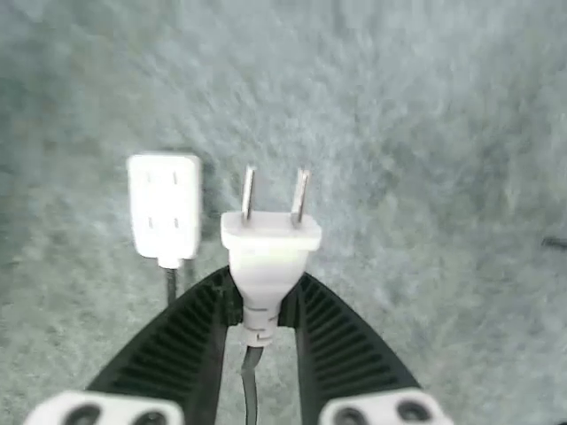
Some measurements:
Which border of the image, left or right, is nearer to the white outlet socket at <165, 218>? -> left
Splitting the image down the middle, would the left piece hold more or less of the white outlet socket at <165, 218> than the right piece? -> more
